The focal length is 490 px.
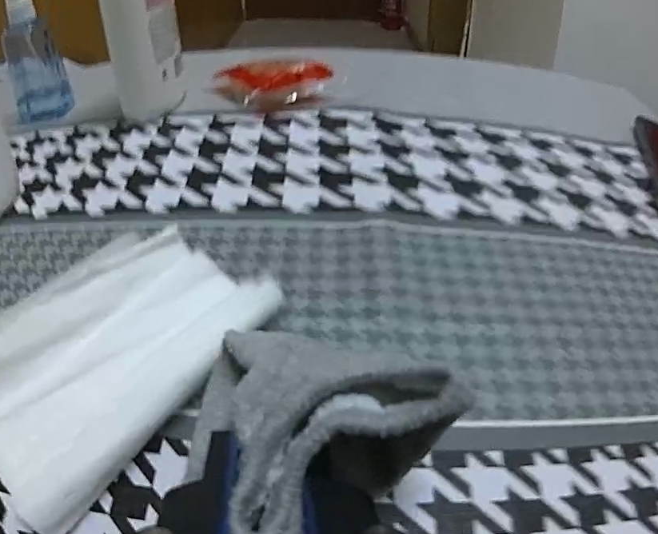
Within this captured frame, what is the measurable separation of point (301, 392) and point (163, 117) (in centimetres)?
28.3

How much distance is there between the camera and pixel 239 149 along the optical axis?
28.6 cm

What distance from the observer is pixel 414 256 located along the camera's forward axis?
0.703ft

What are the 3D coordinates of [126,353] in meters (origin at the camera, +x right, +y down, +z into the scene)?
(-0.072, 0.030, 0.162)

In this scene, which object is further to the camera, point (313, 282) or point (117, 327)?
point (313, 282)

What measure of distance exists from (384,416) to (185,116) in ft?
0.949

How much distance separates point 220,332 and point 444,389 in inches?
3.54

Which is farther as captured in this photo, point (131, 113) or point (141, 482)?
point (131, 113)

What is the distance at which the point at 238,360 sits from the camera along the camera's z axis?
0.133 metres

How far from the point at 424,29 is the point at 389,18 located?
2.509 ft

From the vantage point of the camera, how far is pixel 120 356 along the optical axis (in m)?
0.160

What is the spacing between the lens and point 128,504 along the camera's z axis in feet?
0.412

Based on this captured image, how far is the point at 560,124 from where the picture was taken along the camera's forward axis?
0.345 m

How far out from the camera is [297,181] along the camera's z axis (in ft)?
0.851

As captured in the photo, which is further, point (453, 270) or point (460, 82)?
point (460, 82)

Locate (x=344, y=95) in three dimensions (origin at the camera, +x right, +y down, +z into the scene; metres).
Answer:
(0.014, -0.127, 0.349)

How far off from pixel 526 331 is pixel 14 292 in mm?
223

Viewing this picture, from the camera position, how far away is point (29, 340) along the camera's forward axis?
0.502 ft

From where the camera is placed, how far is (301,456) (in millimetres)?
92

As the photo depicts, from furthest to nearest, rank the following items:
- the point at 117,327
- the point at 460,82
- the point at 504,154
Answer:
the point at 460,82, the point at 504,154, the point at 117,327

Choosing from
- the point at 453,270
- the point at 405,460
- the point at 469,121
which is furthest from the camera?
the point at 469,121

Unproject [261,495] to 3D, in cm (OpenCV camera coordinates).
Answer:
(-1.3, 4.6, 9.1)

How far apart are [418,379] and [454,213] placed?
159mm
